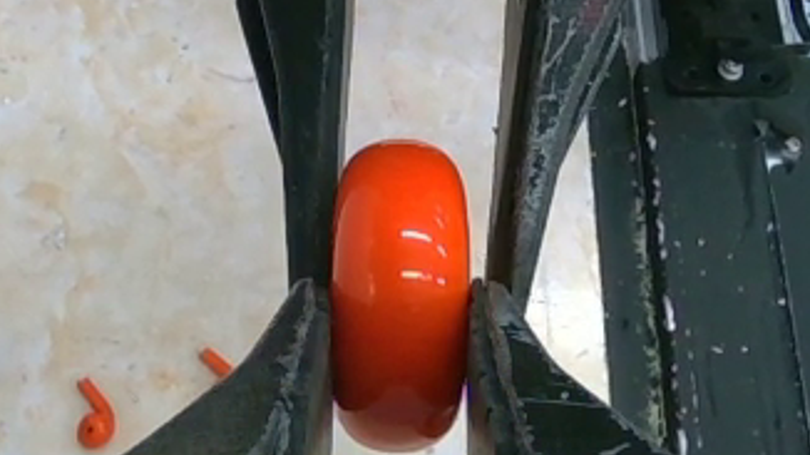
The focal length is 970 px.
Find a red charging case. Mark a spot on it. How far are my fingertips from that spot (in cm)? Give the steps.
Where the fingertips would meet: at (406, 310), depth ≈ 14.9 cm
Red charging case: at (406, 272), depth ≈ 13.3 cm
Forward = object depth − fingertip depth = 13.3 − 14.9 = -1.6 cm
Right of the fingertips ≈ 0.0 cm
Down from the fingertips ≈ -0.7 cm
Distance = √(forward² + right² + down²) = √((-1.6)² + 0.0² + (-0.7)²) = 1.7 cm
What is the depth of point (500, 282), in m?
0.156
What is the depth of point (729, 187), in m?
0.505
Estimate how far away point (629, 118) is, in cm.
52.5
